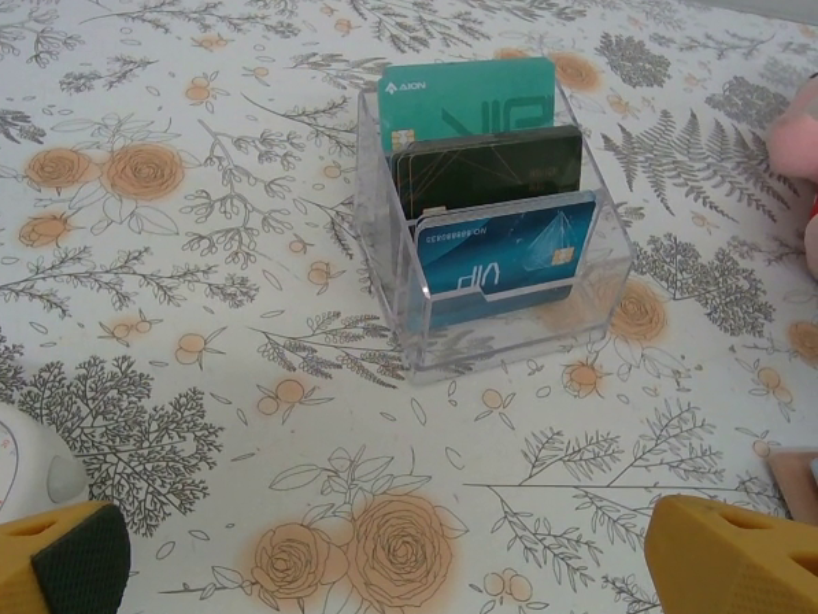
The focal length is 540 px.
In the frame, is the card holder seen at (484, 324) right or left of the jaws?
Right.
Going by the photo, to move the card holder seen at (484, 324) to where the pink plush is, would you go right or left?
Right.
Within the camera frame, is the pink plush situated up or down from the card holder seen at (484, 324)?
Up.
